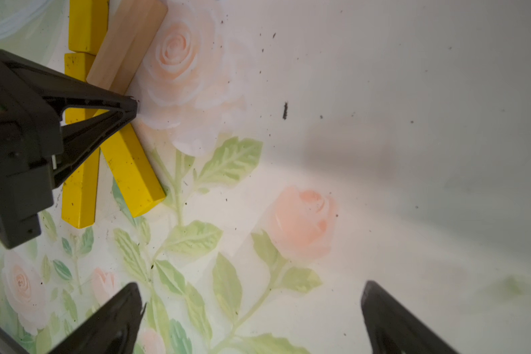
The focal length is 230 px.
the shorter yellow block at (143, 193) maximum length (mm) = 68
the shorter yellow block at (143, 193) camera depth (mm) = 185
